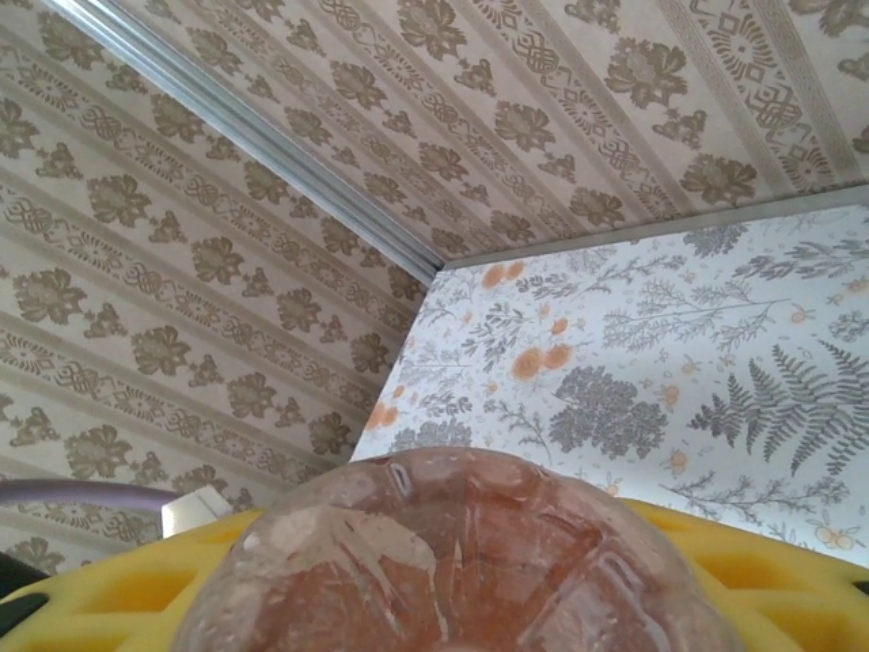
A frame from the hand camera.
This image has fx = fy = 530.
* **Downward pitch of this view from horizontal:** 30 degrees
